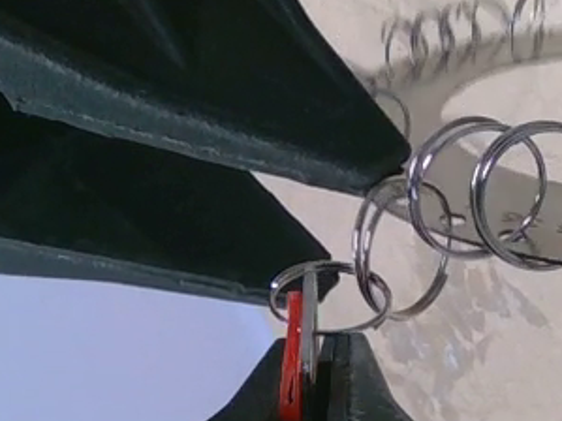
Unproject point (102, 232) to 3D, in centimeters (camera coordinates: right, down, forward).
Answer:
(-3.2, 0.4, 15.1)

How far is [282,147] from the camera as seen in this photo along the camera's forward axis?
12.3 centimetres

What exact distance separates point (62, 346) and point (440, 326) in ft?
1.158

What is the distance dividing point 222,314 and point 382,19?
0.375m

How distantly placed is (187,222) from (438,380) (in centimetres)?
42.2

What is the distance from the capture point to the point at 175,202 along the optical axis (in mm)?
158

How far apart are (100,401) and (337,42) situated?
1.236ft

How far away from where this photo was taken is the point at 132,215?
15.5cm

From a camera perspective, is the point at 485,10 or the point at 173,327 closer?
the point at 485,10

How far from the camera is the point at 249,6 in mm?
135

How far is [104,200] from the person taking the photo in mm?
155

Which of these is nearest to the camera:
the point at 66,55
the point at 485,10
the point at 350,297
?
the point at 66,55

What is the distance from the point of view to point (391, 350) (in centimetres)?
58.5

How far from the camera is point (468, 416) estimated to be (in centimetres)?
52.4

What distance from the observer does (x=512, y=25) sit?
0.413 meters

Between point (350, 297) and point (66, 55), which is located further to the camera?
point (350, 297)

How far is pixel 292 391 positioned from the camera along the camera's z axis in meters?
0.111

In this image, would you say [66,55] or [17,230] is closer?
[66,55]

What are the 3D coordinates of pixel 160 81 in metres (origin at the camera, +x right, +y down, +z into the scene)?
(-0.017, -0.019, 0.123)

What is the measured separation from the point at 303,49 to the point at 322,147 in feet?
0.062

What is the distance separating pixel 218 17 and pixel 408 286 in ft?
1.434

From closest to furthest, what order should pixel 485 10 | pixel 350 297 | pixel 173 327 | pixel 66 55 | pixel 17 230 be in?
pixel 66 55
pixel 17 230
pixel 485 10
pixel 350 297
pixel 173 327

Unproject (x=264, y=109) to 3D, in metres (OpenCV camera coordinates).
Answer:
(-0.002, -0.015, 0.126)
